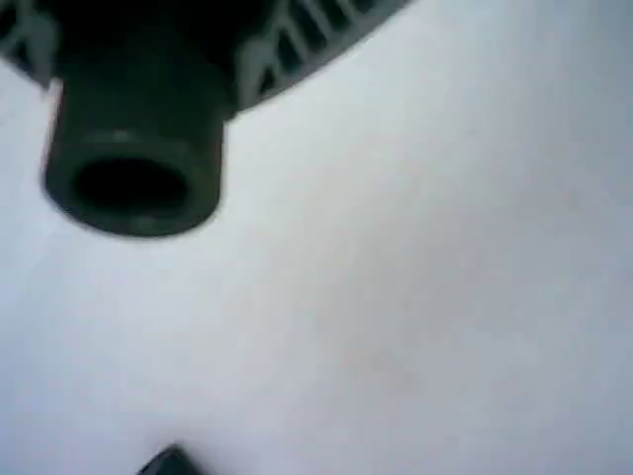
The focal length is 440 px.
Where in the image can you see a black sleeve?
(134,162)

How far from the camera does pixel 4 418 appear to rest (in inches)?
8.79
